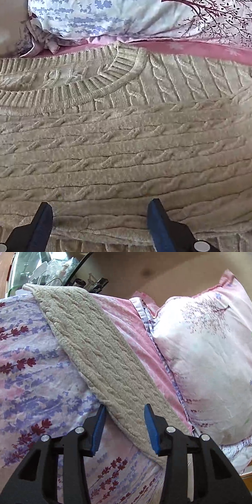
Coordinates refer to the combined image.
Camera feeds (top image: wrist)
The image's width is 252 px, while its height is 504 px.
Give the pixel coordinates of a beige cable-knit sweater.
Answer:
(101,147)

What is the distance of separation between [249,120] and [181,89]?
65 mm

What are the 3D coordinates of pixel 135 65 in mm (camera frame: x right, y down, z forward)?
(10, -60, 211)

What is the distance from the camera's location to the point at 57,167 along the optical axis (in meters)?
0.149

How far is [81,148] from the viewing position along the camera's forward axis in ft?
0.521

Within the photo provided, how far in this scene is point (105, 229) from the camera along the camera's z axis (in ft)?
0.369

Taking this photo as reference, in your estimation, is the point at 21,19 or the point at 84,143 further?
the point at 21,19

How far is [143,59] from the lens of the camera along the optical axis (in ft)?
0.700

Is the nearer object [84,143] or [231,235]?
[231,235]

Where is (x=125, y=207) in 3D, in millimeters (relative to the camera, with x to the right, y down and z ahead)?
(0, 47, 121)

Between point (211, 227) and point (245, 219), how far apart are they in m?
0.022

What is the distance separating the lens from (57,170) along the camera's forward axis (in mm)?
146

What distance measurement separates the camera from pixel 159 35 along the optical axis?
22.7cm

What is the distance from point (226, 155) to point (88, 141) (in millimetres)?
100

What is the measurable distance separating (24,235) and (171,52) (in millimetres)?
210

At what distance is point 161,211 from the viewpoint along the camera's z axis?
0.333 ft

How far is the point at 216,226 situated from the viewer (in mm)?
107

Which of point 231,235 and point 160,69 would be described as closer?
point 231,235
